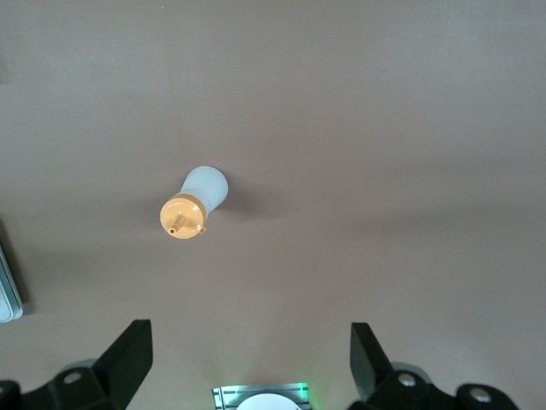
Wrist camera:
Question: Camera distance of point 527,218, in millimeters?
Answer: Around 569 mm.

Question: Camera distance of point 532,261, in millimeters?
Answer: Around 592 mm.

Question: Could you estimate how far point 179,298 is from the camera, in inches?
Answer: Around 25 in.

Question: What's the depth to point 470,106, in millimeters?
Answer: Around 517 mm.

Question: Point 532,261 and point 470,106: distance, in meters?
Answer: Around 0.31 m.

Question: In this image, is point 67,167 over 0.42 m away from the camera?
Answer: Yes.

